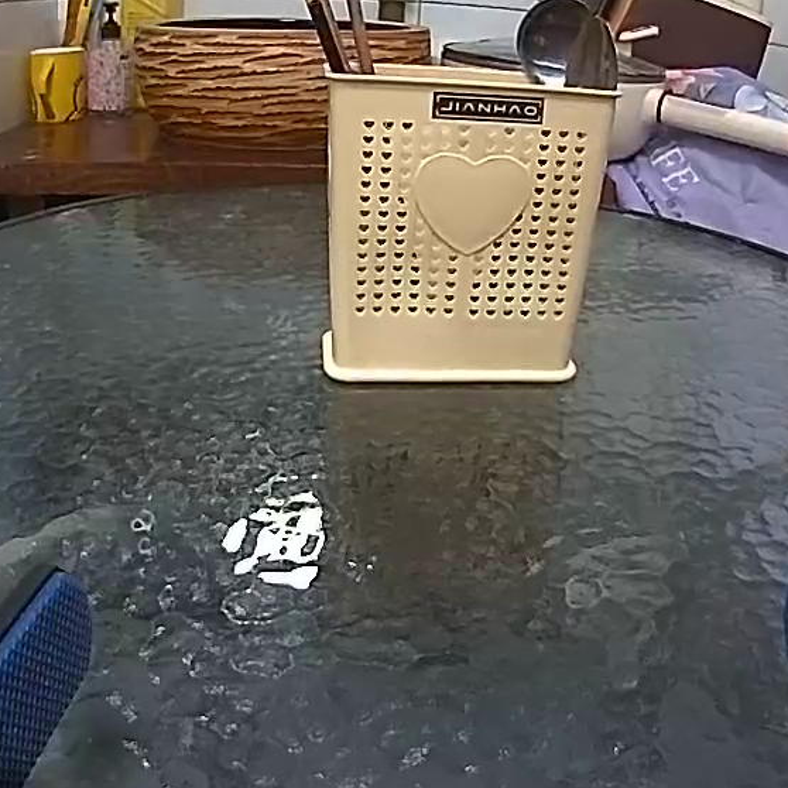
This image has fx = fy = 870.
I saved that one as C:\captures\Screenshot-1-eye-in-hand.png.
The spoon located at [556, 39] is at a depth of 45 centimetres.
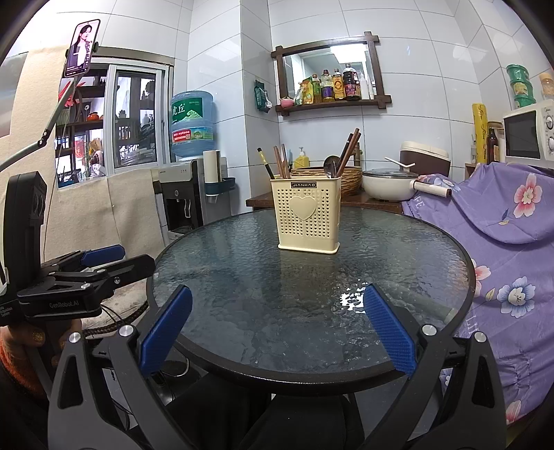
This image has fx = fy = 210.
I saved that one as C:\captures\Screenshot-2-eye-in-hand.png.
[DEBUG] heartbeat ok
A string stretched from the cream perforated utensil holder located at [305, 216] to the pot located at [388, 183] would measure 58 centimetres.
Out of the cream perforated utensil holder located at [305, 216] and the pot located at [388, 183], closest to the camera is the cream perforated utensil holder.
